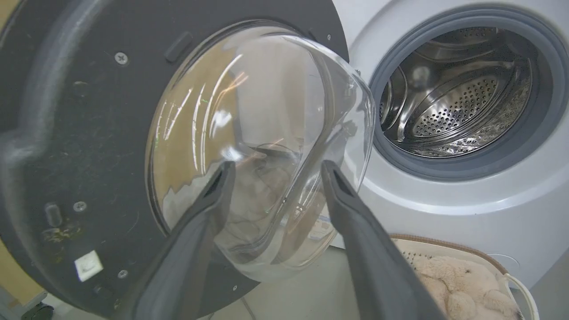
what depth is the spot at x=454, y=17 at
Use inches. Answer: approx. 13.8 inches
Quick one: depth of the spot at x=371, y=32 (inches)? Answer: approx. 15.8 inches
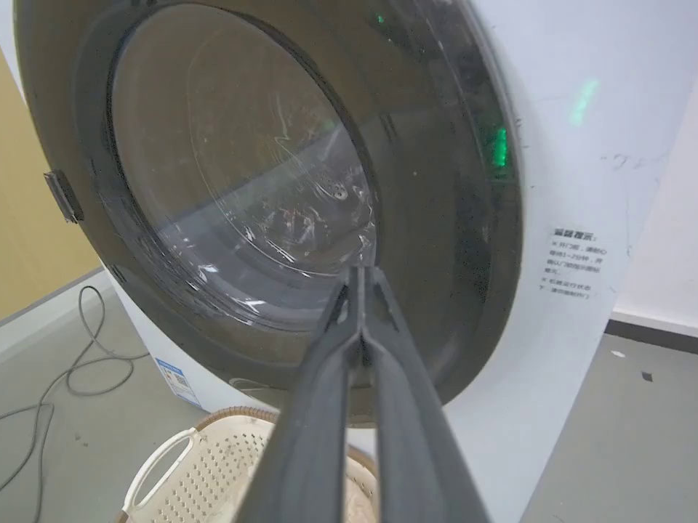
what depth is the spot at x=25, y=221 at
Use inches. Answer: approx. 34.5 inches
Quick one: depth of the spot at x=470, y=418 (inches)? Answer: approx. 13.1 inches
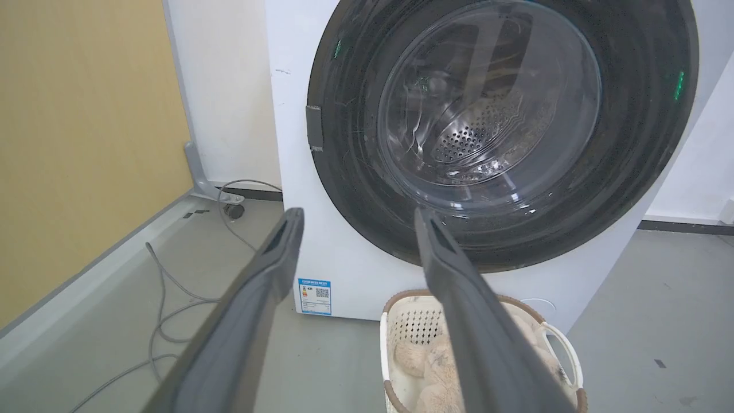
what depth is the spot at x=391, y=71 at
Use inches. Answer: approx. 15.2 inches
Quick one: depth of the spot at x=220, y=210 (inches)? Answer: approx. 41.6 inches
